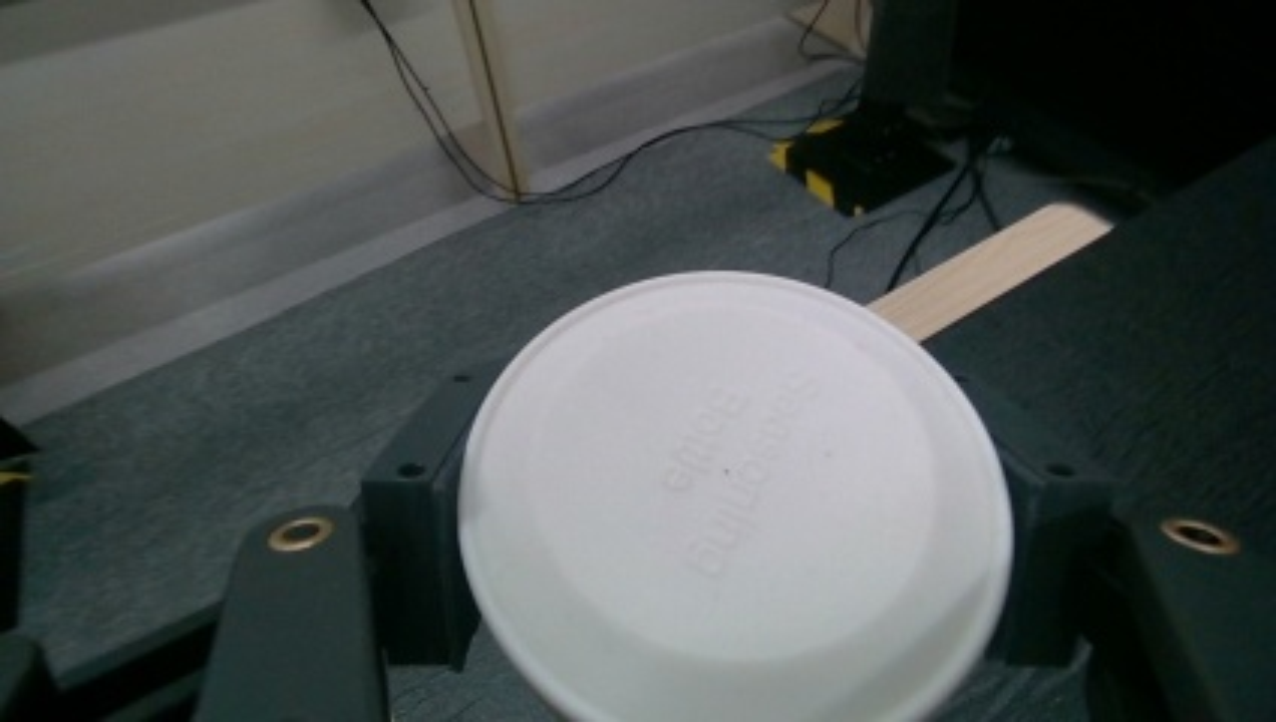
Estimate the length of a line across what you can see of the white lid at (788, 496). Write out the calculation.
Actual size ≈ 6.4 cm
Endpoints: (458, 496), (1006, 496)
Apparent size = 1006 - 458 = 548 px
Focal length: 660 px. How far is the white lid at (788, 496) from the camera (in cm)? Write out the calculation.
Distance from the camera = focal length × actual size / apparent size = 660 × 6.4 / 548 = 7.7 cm
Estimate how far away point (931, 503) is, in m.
0.076
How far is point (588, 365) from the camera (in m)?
0.088
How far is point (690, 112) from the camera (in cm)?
194.7
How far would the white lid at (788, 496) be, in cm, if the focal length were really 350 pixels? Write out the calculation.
Distance from the camera = focal length × actual size / apparent size = 350 × 6.4 / 548 = 4.1 cm
